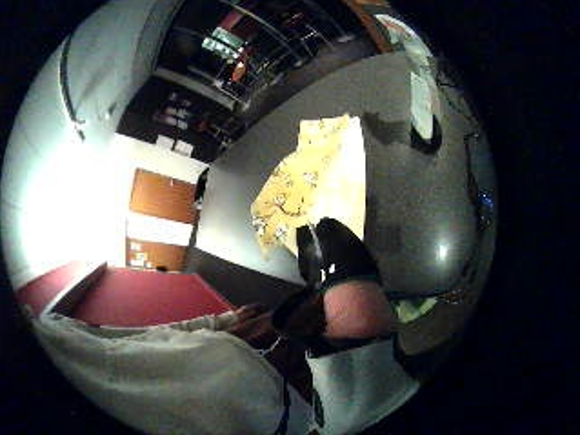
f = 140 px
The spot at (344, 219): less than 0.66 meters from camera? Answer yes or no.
Yes
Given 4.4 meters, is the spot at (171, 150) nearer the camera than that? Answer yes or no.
Yes
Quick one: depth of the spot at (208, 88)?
2.48 meters
